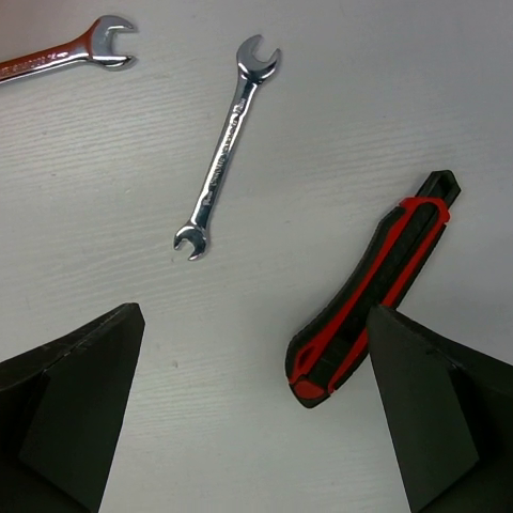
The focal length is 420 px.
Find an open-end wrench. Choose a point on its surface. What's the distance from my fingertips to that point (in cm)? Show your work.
Where the fingertips would meet: pixel (251, 314), depth ≈ 14.9 cm
Open-end wrench: pixel (253, 72), depth ≈ 24.1 cm
Forward = object depth - fingertip depth = 24.1 - 14.9 = 9.2 cm
Right of the fingertips ≈ 0.1 cm
Down from the fingertips ≈ -12.6 cm
Distance = √(forward² + right² + down²) = √(9.2² + 0.1² + (-12.6)²) = 15.6 cm
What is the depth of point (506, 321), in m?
0.253
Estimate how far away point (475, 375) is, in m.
0.081
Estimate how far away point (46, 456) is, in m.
0.083
